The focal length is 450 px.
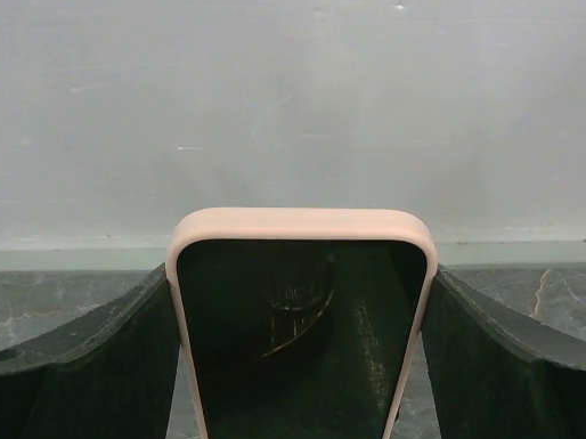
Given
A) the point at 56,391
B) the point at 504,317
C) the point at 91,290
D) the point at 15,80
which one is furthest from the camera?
the point at 91,290

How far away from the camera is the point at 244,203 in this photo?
1.159 ft

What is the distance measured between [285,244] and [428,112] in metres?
0.20

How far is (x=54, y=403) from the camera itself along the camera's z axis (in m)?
0.07

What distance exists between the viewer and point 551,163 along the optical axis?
12.14 inches

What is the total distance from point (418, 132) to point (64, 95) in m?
0.23

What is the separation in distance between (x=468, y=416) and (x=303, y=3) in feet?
0.68

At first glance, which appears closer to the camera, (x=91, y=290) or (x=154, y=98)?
(x=154, y=98)

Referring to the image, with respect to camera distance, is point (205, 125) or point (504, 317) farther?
point (205, 125)

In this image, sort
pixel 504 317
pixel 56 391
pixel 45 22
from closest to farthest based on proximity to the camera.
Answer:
pixel 56 391, pixel 504 317, pixel 45 22

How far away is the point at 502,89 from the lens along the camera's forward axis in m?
0.26

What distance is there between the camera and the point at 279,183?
33.4cm

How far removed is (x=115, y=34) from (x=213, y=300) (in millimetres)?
189

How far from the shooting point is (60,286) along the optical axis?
0.37 metres

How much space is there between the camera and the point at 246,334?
0.14 m

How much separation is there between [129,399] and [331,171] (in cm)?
24.6

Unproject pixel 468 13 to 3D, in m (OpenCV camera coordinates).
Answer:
(0.093, -0.110, 0.229)

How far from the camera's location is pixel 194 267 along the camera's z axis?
121mm

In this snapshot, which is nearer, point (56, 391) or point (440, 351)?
point (56, 391)

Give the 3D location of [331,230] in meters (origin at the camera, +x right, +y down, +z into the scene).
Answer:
(0.010, 0.003, 0.116)

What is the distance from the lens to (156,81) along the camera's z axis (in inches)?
10.65

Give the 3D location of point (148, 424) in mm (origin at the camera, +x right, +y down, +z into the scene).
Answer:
(-34, 48, 107)

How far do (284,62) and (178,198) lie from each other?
0.15 m
